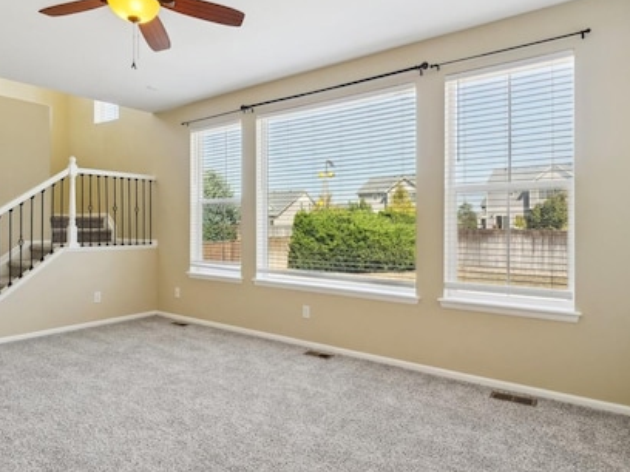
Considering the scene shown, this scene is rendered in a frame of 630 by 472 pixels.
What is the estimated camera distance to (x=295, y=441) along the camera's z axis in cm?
252

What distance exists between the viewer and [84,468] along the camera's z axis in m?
2.19

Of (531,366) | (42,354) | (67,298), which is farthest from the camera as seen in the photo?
(67,298)

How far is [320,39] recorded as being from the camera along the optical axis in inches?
146

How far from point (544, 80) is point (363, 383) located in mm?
2499

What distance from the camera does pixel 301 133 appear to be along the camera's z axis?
4.60 meters

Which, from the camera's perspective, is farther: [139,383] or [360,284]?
[360,284]

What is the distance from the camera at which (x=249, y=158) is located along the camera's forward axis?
497 centimetres

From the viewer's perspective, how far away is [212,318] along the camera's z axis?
5.35m

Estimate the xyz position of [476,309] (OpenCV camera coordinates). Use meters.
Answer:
(1.19, 0.55, 3.49)

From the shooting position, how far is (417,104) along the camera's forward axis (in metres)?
3.78

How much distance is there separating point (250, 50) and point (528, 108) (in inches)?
87.6

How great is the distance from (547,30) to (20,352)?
507 cm

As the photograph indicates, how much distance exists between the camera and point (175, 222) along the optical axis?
19.0 feet

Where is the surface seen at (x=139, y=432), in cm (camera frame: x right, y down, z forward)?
(-101, 113, 259)

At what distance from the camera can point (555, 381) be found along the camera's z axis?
3199 millimetres

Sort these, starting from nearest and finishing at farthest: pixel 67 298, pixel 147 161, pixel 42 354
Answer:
pixel 42 354, pixel 67 298, pixel 147 161

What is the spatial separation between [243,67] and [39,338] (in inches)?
136

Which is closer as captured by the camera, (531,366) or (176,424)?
(176,424)

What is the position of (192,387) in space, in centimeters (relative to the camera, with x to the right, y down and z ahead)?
(-91, 111, 334)

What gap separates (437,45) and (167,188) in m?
3.74

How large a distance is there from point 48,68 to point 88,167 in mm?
3526

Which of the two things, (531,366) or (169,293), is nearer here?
(531,366)
